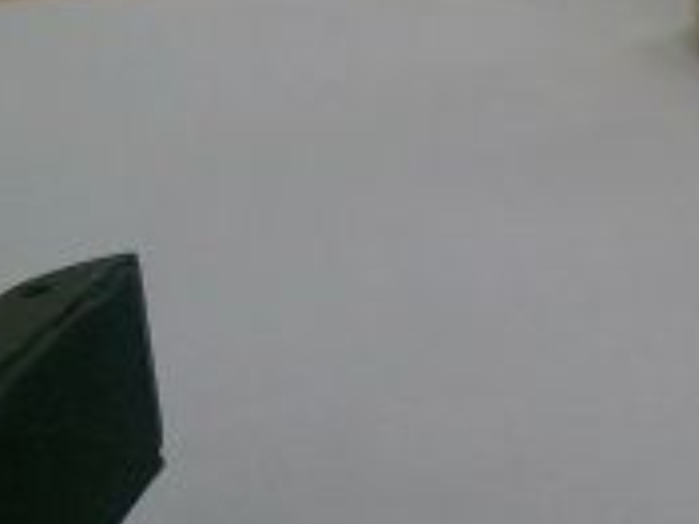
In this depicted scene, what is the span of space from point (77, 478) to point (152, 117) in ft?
0.800

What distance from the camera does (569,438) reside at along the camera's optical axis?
187 millimetres

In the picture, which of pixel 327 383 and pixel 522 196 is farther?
pixel 522 196

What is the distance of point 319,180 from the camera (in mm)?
275

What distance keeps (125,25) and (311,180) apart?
0.469 ft

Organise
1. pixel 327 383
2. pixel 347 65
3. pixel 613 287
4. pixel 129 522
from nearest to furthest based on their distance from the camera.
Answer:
pixel 129 522 → pixel 327 383 → pixel 613 287 → pixel 347 65

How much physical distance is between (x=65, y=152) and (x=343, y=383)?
13.9 cm

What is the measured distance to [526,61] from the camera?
1.118 feet

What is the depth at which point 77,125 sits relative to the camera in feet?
1.003

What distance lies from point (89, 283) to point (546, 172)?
0.692ft

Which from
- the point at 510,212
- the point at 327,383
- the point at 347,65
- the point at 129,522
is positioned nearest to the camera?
the point at 129,522

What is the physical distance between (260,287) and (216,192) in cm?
5.0

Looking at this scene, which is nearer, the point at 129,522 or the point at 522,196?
the point at 129,522

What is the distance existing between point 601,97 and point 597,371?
14.7 centimetres

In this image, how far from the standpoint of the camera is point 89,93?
0.325 metres

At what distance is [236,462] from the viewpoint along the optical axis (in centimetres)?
18.8

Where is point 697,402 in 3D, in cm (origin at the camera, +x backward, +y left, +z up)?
(-19.3, -8.2, -3.3)

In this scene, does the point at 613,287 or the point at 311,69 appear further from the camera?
the point at 311,69

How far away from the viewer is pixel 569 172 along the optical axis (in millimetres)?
274

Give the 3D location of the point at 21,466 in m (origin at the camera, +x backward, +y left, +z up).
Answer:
(-0.072, 0.025, -0.016)

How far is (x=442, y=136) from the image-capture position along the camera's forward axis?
295 millimetres

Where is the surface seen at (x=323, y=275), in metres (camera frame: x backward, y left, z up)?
(-0.237, 0.006, -0.004)

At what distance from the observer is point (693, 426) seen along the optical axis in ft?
0.614
